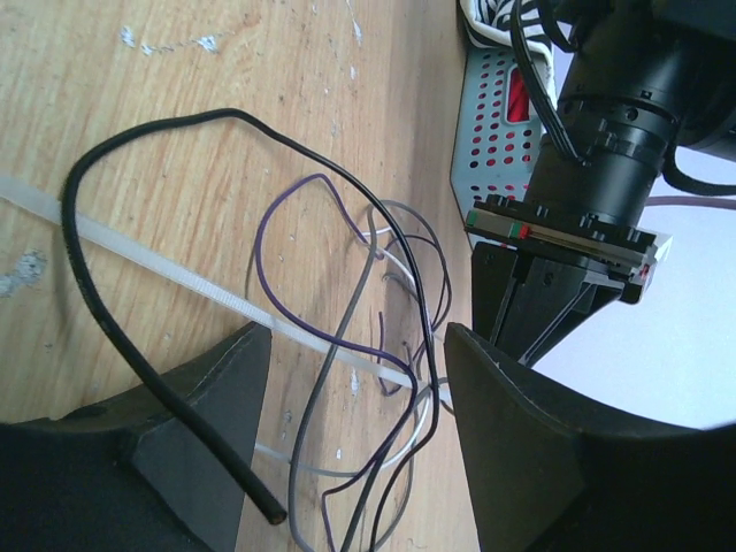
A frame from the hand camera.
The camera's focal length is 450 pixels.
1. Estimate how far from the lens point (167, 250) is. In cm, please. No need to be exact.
12
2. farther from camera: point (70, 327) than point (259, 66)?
no
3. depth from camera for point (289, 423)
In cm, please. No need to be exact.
18
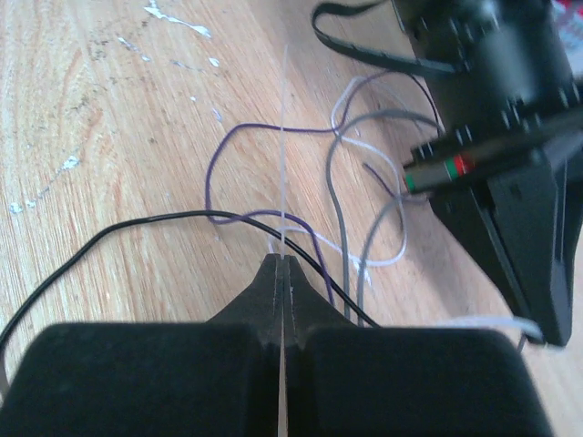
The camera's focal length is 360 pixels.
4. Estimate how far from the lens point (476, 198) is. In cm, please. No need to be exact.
16
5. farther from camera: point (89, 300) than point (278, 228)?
no
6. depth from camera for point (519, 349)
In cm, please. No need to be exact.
27
